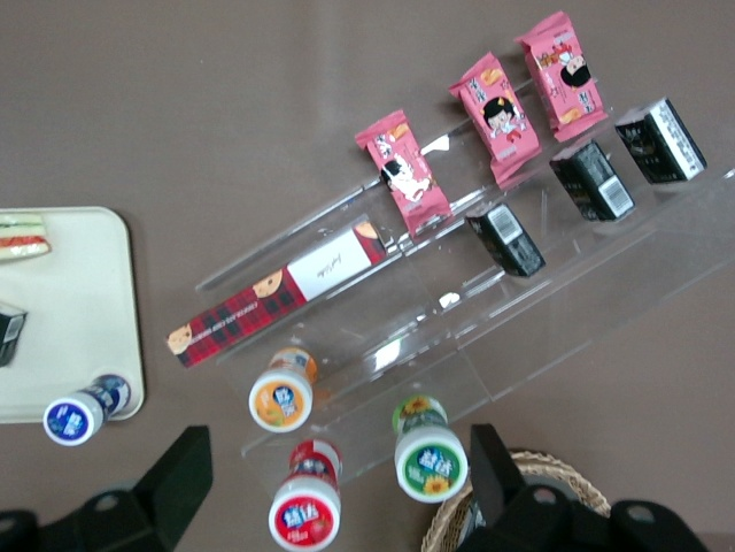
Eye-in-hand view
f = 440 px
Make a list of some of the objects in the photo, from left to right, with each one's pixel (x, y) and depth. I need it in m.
- small black box: [12, 319], 0.523 m
- white bottle blue lid label: [69, 422], 0.478 m
- white tray: [78, 298], 0.541 m
- red plaid cookie box: [348, 253], 0.427 m
- pink snack packet: [391, 143], 0.457 m
- white bottle green lid label: [431, 470], 0.331 m
- woven wicker basket: [447, 524], 0.528 m
- pink snack packet: [485, 90], 0.451 m
- small black box: [504, 237], 0.394 m
- pink snack packet: [555, 60], 0.447 m
- small black box: [585, 171], 0.388 m
- small black box: [655, 135], 0.388 m

